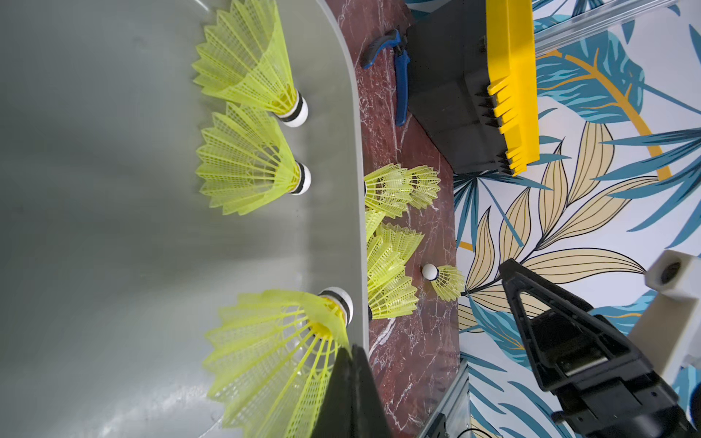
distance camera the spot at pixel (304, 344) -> Looks like 125 millimeters.
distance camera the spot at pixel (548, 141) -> Looks like 576 millimeters.
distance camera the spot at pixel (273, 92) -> Looks like 161 millimeters.
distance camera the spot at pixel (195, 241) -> Looks like 154 millimeters.
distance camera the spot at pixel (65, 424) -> Looks like 110 millimeters.
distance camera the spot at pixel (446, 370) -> Looks like 529 millimeters.
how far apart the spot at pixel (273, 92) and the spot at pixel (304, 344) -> Somewhere around 145 millimeters.
